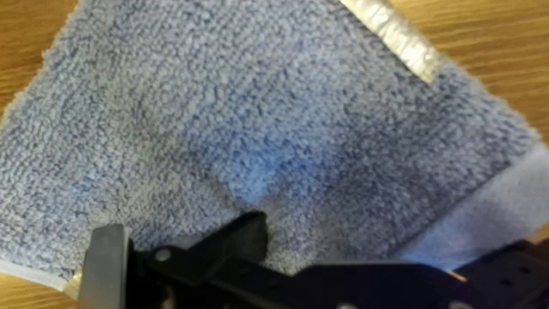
<question>What distance separates the shiny strip at (396,40) from the camera? A rough figure will do.</question>
<answer>124 mm</answer>
<question>What distance separates the spot at pixel (272,110) from the camera? A rough figure will do.</question>
<answer>132 mm</answer>
<question>What distance separates the spot at pixel (257,195) from the camera? A rough figure will do.</question>
<answer>141 mm</answer>
<question>What distance separates the spot at pixel (185,43) from the camera? A rough figure will do.</question>
<answer>128 mm</answer>
<question>What distance separates the spot at pixel (84,159) from the camera? A rough figure will do.</question>
<answer>141 mm</answer>
<question>What distance separates the spot at pixel (417,213) from the camera? A rough figure will do.</question>
<answer>132 mm</answer>
